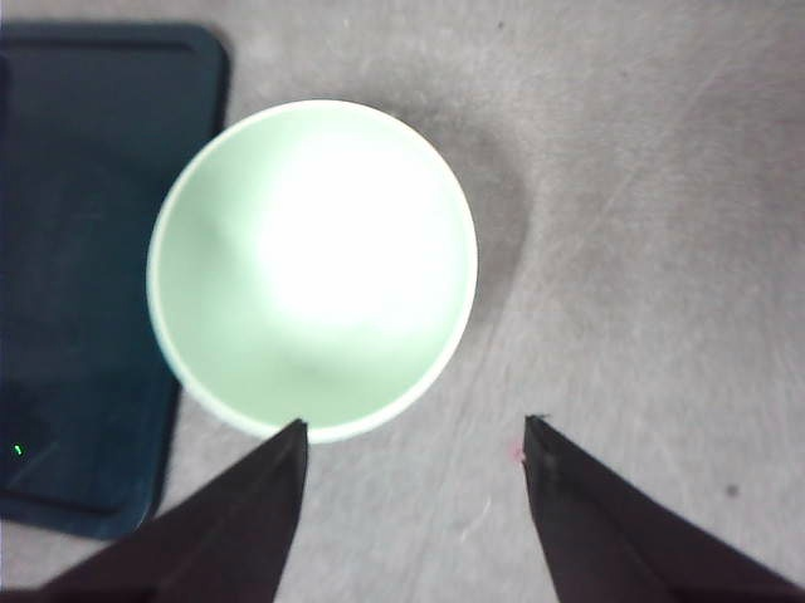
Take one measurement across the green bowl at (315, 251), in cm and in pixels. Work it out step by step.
Physical size ≈ 13.6 cm
Opposite edges: (150, 250), (473, 288)
Apparent size = √((473 - 150)² + (288 - 250)²) = 325 px
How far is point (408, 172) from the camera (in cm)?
24.8
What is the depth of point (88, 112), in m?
0.311
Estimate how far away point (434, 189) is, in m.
0.236
